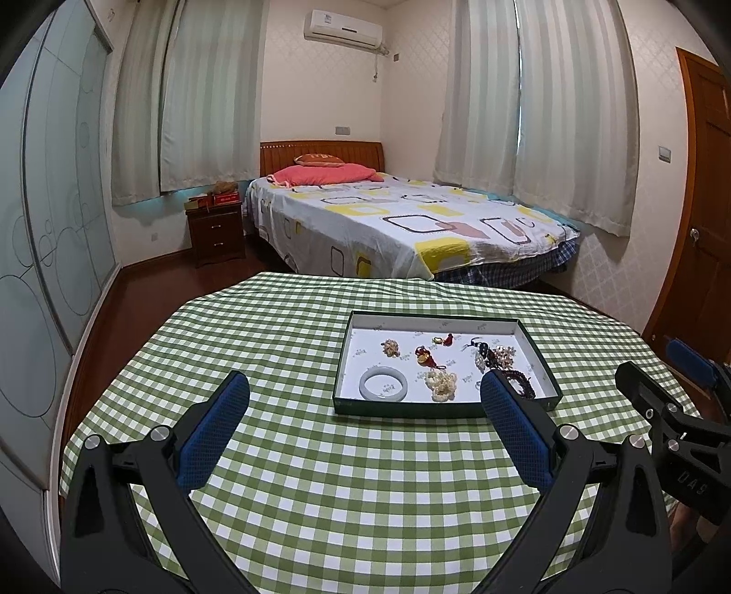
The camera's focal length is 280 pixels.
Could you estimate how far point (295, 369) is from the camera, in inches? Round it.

17 inches or so.

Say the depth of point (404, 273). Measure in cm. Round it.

Close to 78 centimeters.

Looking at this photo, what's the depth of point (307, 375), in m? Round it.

I'd say 0.41 meters.

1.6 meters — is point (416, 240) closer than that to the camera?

yes

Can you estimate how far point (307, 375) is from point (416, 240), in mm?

My estimate is 536 millimeters.

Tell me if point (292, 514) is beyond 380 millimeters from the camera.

no

